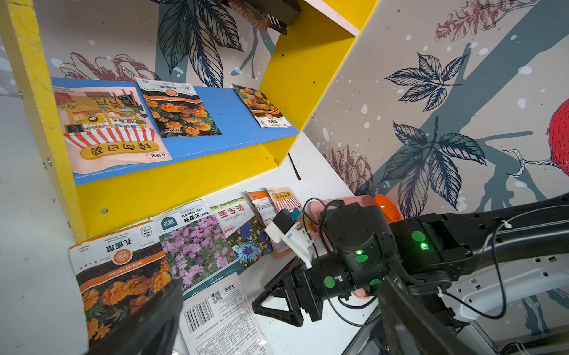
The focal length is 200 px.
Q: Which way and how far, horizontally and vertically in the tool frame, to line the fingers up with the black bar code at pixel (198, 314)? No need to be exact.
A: left by 130 millimetres, down by 243 millimetres
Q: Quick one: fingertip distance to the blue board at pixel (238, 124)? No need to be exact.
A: 412 millimetres
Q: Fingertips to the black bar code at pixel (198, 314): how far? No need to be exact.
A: 303 millimetres
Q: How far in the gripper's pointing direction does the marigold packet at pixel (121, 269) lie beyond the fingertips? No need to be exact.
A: 151 millimetres
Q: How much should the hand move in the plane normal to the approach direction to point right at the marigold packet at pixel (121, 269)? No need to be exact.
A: left by 246 millimetres, down by 176 millimetres
